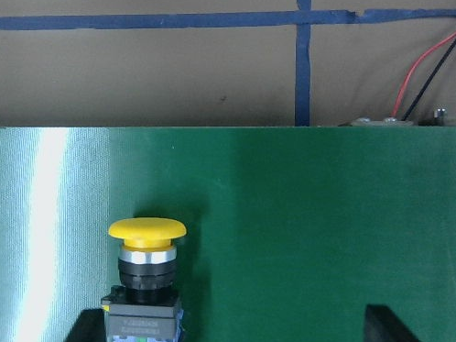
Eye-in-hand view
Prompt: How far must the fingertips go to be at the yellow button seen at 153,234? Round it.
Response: 6 cm

